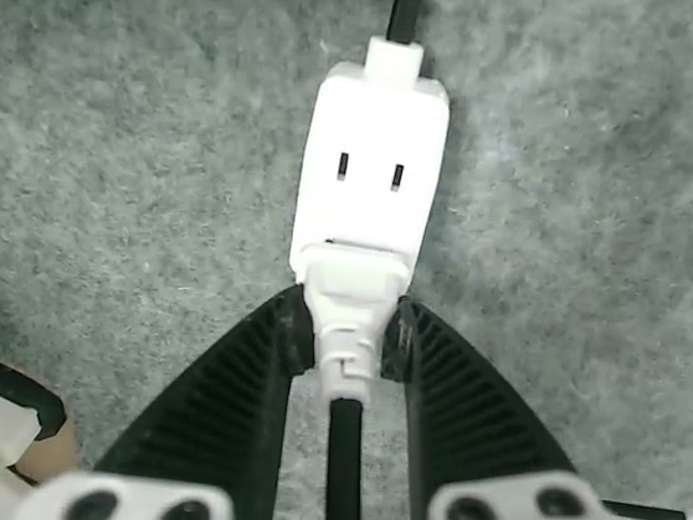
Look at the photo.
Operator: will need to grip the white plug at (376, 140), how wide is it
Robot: Maybe 0.029 m.
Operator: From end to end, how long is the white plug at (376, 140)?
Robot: 0.075 m, roughly.
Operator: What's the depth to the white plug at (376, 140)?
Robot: Maybe 0.122 m.
